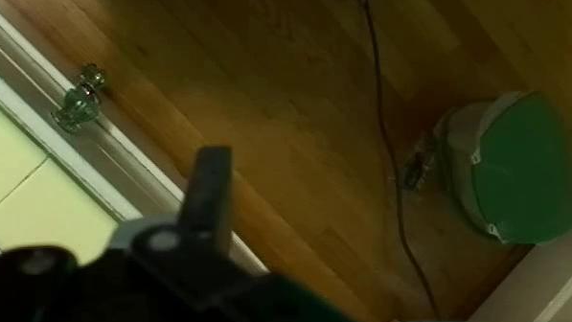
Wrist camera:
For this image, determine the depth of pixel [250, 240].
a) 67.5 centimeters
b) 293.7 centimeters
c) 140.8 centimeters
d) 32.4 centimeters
c
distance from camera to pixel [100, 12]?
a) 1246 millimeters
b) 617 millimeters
a
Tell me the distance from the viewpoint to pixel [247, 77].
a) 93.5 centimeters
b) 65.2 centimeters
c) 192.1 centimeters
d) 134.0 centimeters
d
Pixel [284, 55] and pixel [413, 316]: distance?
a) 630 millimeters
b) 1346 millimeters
a
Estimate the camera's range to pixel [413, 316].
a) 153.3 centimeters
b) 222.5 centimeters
a
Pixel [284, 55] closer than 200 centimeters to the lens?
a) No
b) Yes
b
